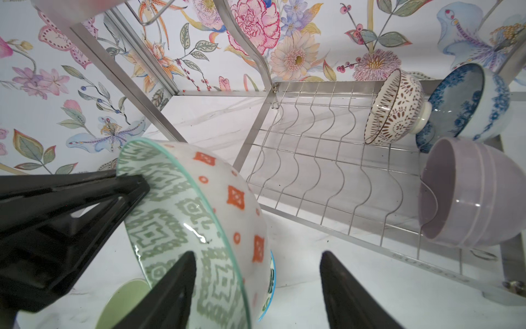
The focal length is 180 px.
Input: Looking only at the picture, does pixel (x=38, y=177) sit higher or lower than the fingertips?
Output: In the picture, pixel (x=38, y=177) appears higher than the fingertips.
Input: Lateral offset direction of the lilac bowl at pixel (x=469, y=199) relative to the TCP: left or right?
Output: Looks like right.
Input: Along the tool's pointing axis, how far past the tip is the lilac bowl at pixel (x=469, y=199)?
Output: 6.6cm or so.
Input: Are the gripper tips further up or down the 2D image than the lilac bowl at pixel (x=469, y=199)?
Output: The gripper tips are further down in the 2D image.
